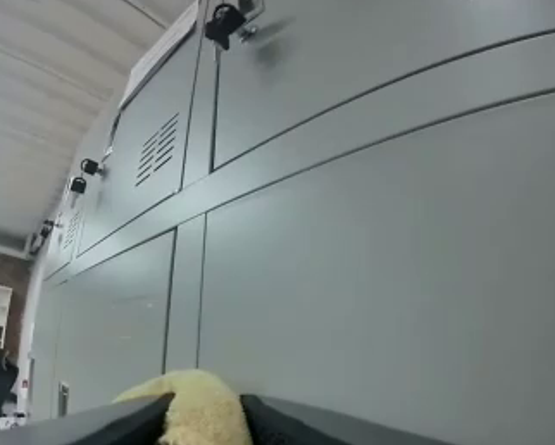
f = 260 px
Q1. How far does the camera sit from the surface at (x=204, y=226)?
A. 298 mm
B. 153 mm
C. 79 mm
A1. B

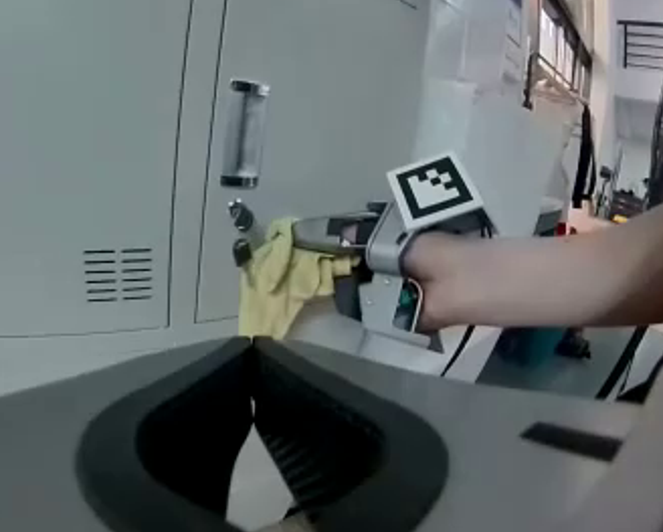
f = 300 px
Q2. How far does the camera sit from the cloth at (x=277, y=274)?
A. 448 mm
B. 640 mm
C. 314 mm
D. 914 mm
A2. C

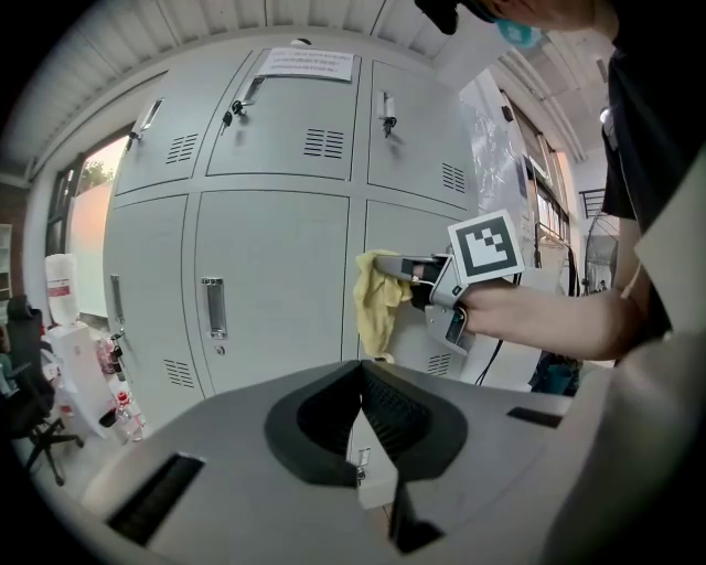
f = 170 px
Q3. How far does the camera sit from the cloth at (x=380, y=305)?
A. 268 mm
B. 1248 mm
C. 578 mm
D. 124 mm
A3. A

